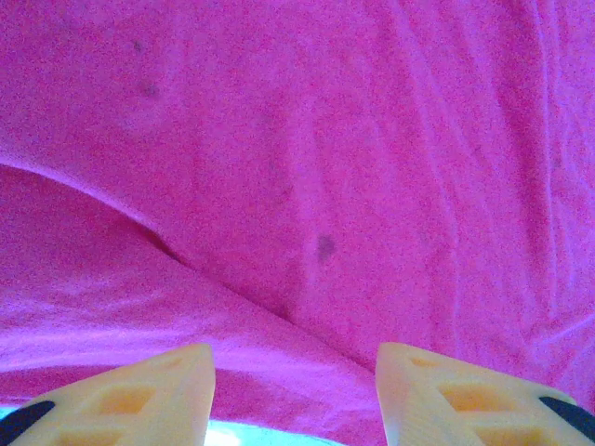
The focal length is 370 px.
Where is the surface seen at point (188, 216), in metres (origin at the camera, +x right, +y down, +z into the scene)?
(-0.045, -0.003, 0.158)

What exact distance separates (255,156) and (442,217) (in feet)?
0.448

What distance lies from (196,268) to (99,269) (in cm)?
3.9

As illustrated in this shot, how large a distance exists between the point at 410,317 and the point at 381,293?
1.34 inches

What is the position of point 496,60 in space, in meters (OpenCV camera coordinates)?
(0.133, -0.106, 0.234)

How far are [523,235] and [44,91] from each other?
1.041ft

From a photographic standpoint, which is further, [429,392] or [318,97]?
[318,97]

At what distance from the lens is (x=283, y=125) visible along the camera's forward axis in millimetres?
172

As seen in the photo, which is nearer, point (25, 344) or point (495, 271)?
point (25, 344)

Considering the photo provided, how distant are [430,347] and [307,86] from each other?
0.193 meters

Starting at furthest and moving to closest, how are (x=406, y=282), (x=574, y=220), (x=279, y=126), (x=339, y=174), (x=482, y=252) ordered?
(x=574, y=220)
(x=482, y=252)
(x=406, y=282)
(x=339, y=174)
(x=279, y=126)

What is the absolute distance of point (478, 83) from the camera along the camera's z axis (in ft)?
0.753

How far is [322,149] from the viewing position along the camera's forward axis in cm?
18.4

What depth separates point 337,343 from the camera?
211 mm

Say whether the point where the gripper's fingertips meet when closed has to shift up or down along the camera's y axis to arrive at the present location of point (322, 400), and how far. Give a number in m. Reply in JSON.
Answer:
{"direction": "down", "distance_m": 0.067}

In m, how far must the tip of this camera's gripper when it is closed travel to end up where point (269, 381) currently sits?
0.111

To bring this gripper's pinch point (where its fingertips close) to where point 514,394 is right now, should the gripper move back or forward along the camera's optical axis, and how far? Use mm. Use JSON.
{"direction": "back", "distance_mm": 29}

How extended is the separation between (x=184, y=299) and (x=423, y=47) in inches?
7.29

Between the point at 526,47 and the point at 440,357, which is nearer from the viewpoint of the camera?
the point at 440,357

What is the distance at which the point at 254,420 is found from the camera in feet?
0.631

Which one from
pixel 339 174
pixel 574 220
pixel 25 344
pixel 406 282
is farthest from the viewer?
pixel 574 220

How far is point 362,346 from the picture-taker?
8.69 inches

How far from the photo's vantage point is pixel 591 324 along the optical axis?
374mm

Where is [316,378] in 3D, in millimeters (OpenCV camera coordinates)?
(14, 88, 207)

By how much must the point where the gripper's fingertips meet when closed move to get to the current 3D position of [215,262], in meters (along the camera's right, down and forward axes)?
(-0.036, -0.018, 0.074)

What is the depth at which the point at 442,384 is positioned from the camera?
7.0cm

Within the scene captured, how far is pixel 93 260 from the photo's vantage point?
143 millimetres
